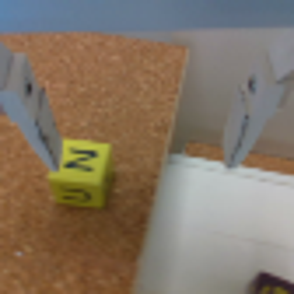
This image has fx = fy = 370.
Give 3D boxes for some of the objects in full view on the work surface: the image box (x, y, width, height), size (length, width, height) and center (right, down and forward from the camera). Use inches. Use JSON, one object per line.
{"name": "yellow letter cube", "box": [49, 140, 63, 66], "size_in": [1.4, 1.4, 1.4], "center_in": [-1.8, 0.8, 10.4]}

